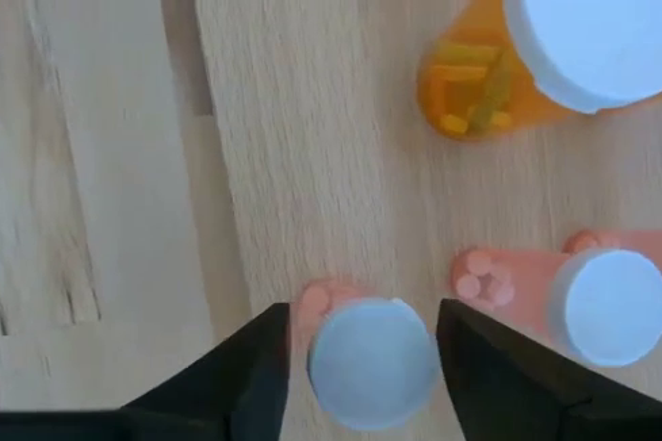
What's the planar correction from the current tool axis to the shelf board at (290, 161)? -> 22 millimetres left, 30 millimetres up
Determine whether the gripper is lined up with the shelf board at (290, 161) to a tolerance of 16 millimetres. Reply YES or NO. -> NO
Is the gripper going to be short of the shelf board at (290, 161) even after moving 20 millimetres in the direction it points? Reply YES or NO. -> YES
